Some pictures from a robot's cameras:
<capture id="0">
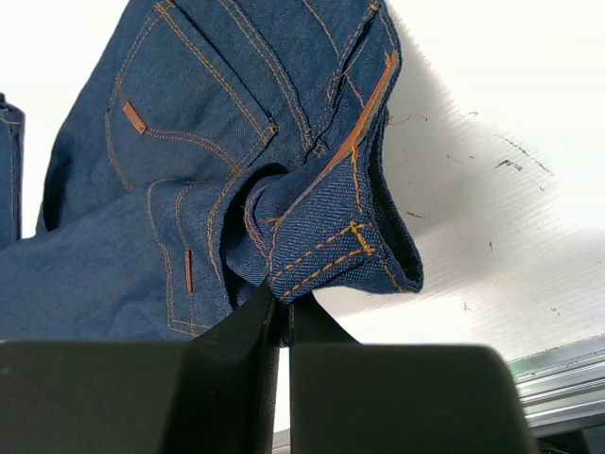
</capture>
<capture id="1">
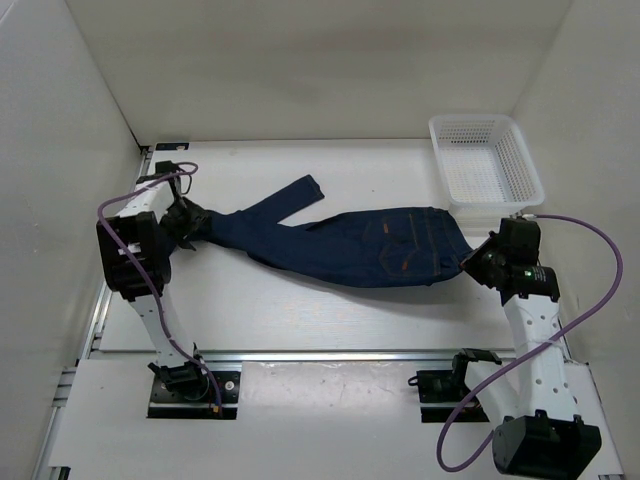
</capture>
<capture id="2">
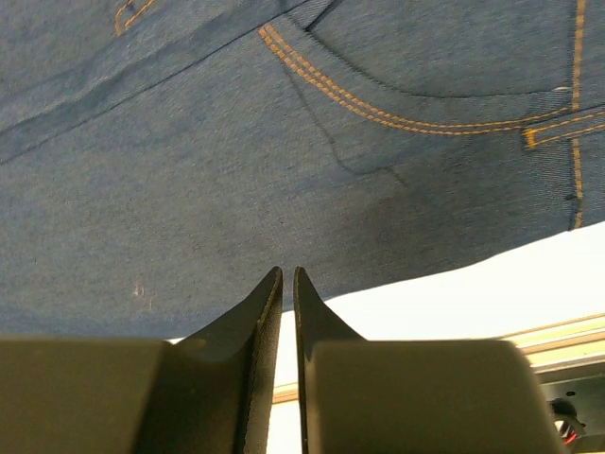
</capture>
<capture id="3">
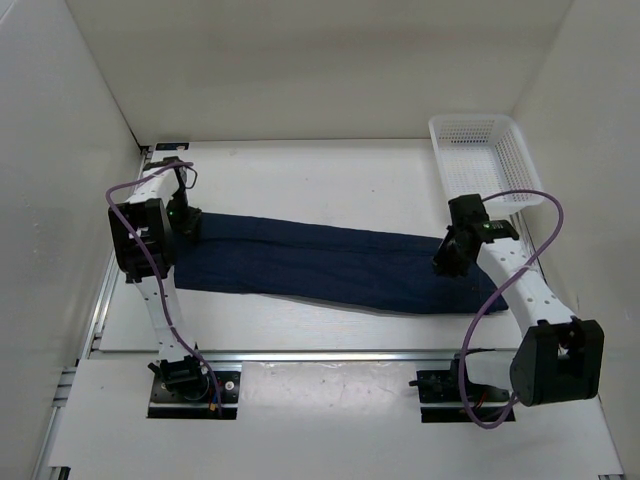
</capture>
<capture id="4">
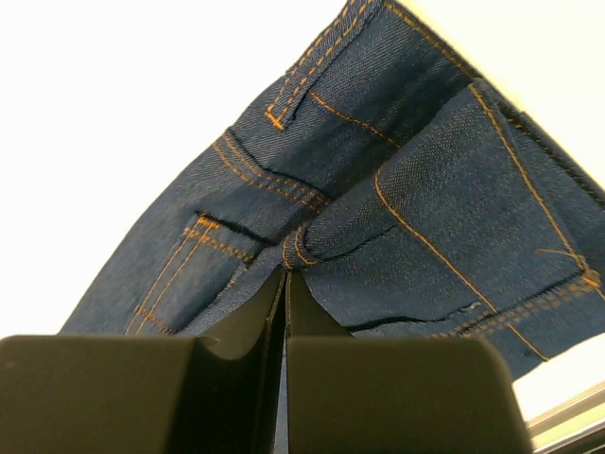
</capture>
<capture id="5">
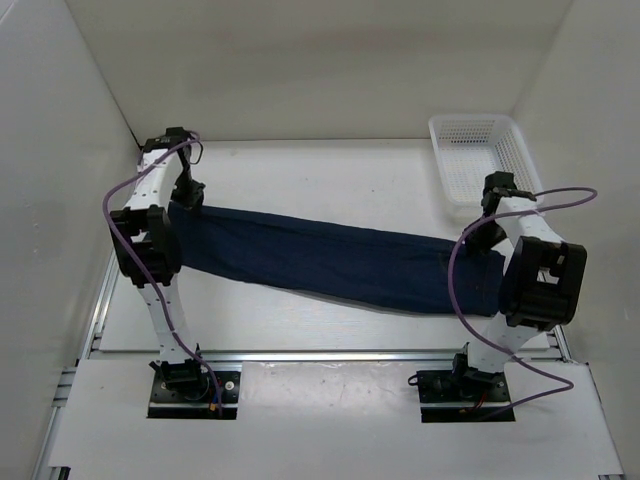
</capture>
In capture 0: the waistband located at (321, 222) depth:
11.3 centimetres
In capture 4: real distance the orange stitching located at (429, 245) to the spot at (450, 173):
3.2 centimetres
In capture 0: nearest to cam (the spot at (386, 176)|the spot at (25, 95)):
The spot at (386, 176)
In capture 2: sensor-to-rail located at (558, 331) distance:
25.1 centimetres
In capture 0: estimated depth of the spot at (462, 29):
22.7 centimetres
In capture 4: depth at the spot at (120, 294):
19.1 centimetres
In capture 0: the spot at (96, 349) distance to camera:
3.3 centimetres
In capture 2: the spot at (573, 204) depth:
18.0 centimetres
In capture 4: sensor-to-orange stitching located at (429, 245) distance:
15.8 centimetres
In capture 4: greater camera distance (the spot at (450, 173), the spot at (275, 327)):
The spot at (450, 173)
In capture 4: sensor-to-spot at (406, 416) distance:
2.9 centimetres
